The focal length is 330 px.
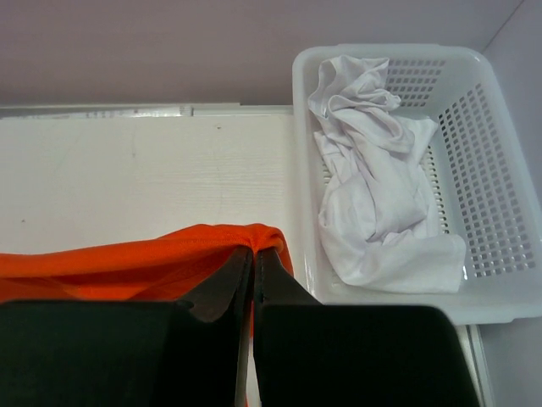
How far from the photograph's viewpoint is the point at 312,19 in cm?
40.3

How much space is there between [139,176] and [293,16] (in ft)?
0.983

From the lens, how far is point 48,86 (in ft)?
1.645

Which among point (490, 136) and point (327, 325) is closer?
point (327, 325)

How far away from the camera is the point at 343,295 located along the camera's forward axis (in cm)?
42.4

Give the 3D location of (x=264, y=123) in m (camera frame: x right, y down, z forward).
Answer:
(-0.010, -0.133, 0.517)

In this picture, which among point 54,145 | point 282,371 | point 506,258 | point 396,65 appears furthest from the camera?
point 54,145

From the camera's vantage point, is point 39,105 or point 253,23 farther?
point 39,105

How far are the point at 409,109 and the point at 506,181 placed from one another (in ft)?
0.598

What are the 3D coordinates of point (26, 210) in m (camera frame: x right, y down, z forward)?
(-0.344, 0.003, 0.462)

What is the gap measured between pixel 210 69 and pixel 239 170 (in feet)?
0.495

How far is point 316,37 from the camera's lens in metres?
0.429

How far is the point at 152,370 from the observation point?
0.101 ft

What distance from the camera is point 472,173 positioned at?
1.451 ft

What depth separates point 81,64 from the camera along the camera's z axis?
46.1 centimetres

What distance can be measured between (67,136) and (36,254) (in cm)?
20.5

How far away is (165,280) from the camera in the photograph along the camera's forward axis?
0.507 feet

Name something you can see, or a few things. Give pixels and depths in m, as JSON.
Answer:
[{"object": "white perforated basket", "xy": [381, 53], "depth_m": 0.438}]
